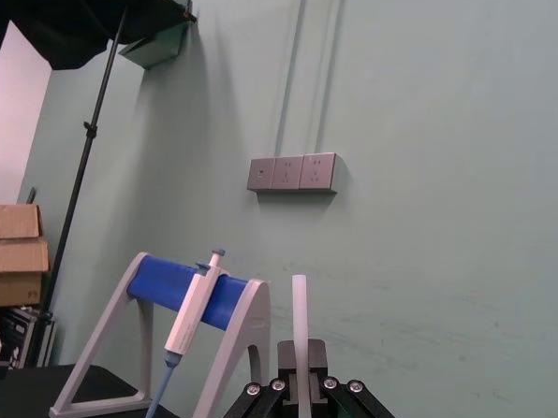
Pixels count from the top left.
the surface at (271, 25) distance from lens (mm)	1145
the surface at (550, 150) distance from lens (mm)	624
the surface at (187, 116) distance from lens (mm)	1331
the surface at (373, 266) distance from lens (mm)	775
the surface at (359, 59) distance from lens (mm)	913
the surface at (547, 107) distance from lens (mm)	641
